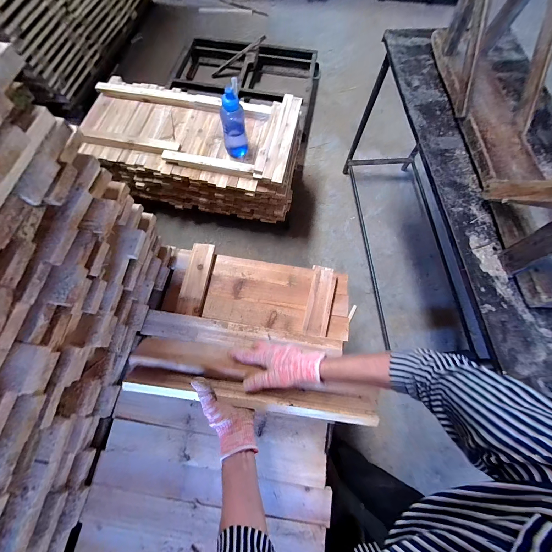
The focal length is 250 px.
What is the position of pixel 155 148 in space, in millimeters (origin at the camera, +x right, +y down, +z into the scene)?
(-536, -571, 1100)

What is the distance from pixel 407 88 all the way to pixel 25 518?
138.8 centimetres

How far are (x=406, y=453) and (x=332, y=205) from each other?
134.0 centimetres

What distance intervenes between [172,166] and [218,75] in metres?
1.441

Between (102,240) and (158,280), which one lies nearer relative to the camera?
(102,240)

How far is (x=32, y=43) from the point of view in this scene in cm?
143.5

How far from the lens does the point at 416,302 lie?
53.48 inches

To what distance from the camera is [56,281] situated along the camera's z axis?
376 mm

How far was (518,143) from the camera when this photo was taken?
0.725 meters

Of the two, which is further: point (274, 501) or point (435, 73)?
point (435, 73)

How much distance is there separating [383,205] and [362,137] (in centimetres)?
77.1

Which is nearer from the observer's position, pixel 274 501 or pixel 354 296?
pixel 274 501

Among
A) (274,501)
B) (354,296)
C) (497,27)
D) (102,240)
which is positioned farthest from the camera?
(354,296)

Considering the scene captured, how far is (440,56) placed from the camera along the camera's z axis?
33.34 inches

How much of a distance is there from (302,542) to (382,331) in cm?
94.3

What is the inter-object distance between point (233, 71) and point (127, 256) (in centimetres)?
213.9

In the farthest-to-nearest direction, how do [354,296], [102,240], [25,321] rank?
1. [354,296]
2. [102,240]
3. [25,321]

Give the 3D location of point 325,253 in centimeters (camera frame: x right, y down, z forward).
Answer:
(29.7, -13.7, 147.9)

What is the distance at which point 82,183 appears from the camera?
396 mm

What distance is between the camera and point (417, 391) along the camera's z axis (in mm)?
367

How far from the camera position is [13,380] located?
0.334 m

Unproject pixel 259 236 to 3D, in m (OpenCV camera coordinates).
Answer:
(-0.102, -0.251, 1.551)

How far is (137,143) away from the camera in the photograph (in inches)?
42.34
